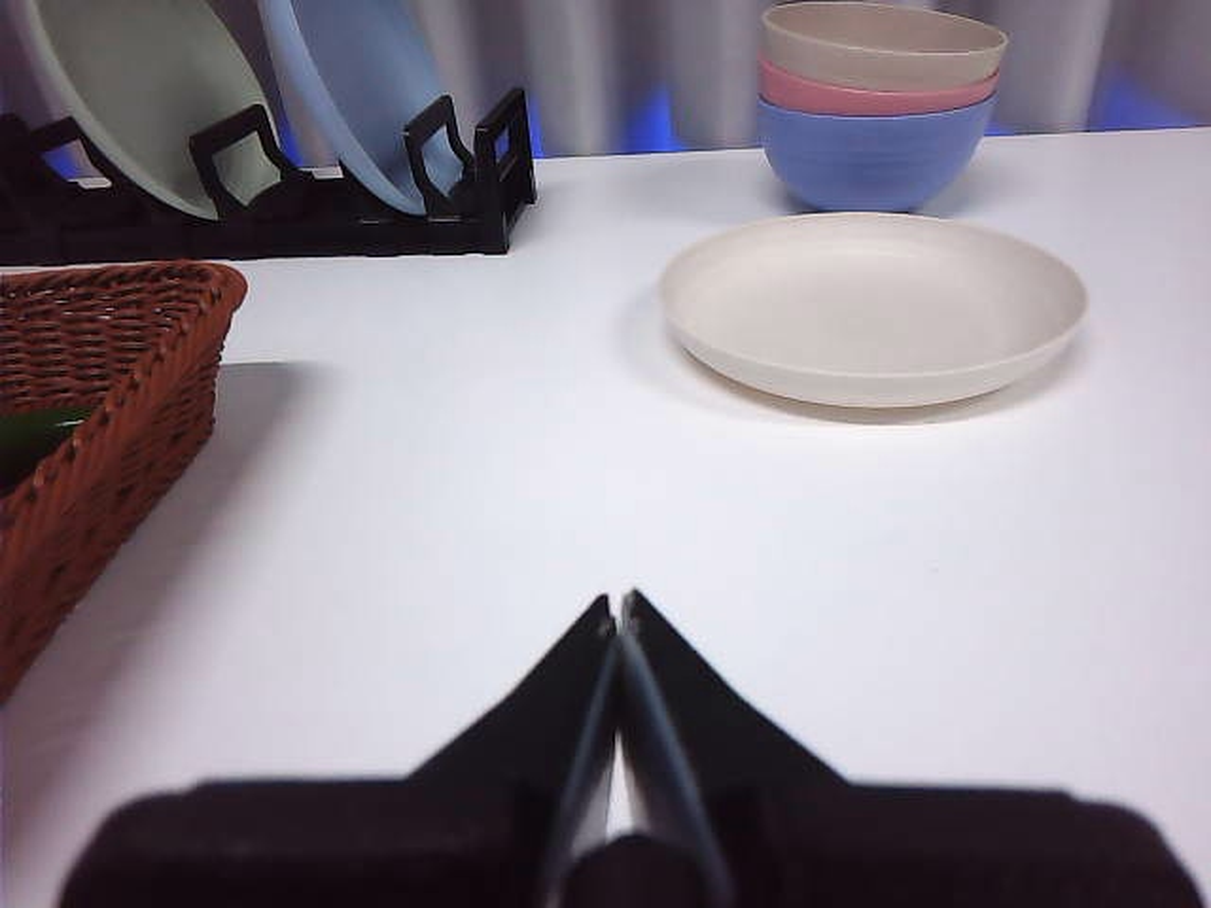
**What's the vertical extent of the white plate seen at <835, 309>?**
0.031 metres

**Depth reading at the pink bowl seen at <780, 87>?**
0.521 metres

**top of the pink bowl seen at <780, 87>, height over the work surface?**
0.096 metres

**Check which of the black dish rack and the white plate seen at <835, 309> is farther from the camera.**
the black dish rack

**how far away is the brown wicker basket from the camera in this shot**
0.388 metres

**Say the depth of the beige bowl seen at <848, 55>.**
0.483 metres

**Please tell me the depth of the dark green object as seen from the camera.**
0.330 metres

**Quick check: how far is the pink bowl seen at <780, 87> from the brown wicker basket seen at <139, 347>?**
0.384 metres

